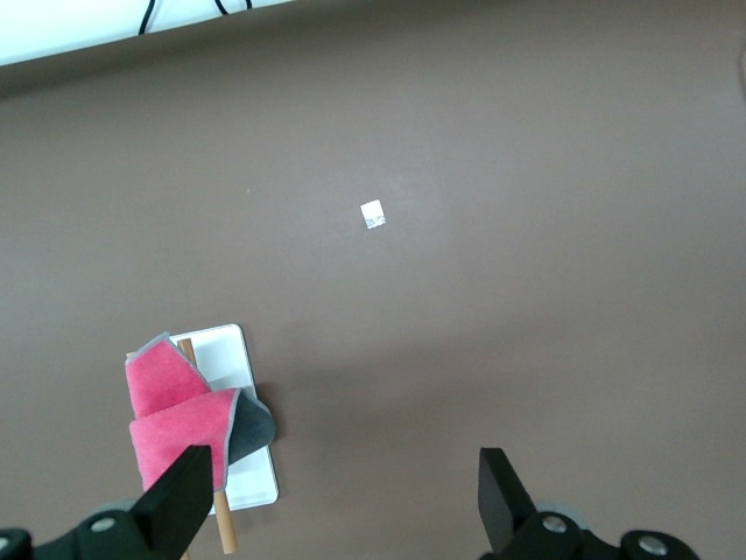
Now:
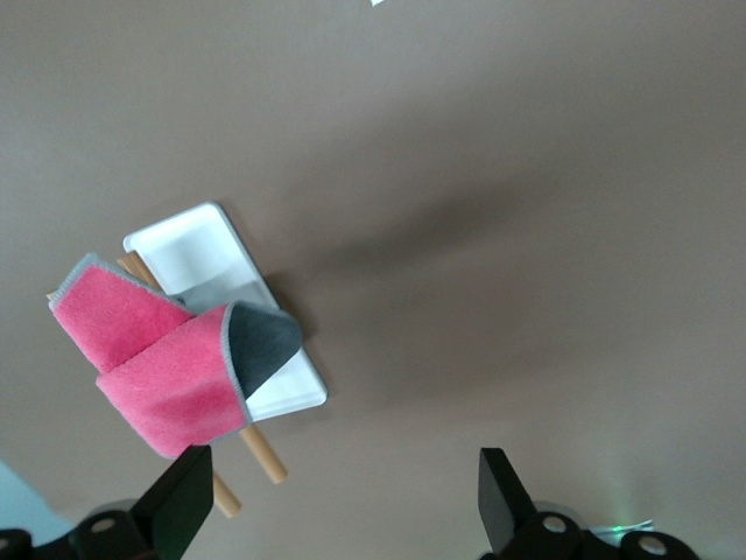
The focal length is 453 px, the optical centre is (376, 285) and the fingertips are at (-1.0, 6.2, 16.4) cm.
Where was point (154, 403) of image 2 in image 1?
[169, 446]
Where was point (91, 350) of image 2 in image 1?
[139, 398]
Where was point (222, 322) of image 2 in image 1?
[233, 397]
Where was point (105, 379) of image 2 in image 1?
[141, 421]
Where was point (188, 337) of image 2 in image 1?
[209, 401]
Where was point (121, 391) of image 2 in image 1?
[149, 432]
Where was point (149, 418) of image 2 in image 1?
[160, 458]
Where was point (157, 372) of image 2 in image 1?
[180, 422]
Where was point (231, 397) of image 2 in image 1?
[220, 458]
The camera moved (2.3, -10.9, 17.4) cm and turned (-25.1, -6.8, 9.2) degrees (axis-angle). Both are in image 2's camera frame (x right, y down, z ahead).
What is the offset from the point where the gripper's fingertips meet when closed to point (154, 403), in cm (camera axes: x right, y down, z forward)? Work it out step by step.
Same point in image 1: (169, 446)
Lens distortion: small
With the camera's turn undone = (169, 446) rotated by (25.1, 6.8, -9.2) degrees = (252, 263)
Disparity in y = 263 - 403 = -140 px
Pixels from centre = 263 - 285 = -22 px
Depth = (focal length · move down - pixels from centre · move ahead) / disparity = (453 · (-10.9) - (-22) · 17.4) / (-140) = (-4937.7 - (-382.8)) / (-140) = -4554.9 / (-140) = 32.5 cm
Right of the camera ≈ -16.1 cm
Down from the camera ≈ 8.6 cm
From the fingertips = (right, down, depth) - fingertips = (-16.1, 8.6, 32.5) - (-1.0, 6.2, 16.4) = (-15.1, 2.4, 16.1) cm
Is that point where the fingertips would close? no
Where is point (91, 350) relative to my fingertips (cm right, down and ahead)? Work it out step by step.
Same point in image 1: (139, 398)
Lens distortion: small
With the camera's turn undone = (139, 398) rotated by (25.1, 6.8, -9.2) degrees = (213, 226)
Disparity in y = 226 - 350 = -124 px
Pixels from centre = 226 - 285 = -59 px
Depth = (focal length · move down - pixels from centre · move ahead) / disparity = (453 · (-10.9) - (-59) · 17.4) / (-124) = (-4937.7 - (-1026.6)) / (-124) = -3911.1 / (-124) = 31.5 cm
Right of the camera ≈ -20.0 cm
Down from the camera ≈ 4.6 cm
From the fingertips = (right, down, depth) - fingertips = (-20.0, 4.6, 31.5) - (-1.0, 6.2, 16.4) = (-19.0, -1.6, 15.1) cm
Is that point where the fingertips would close? no
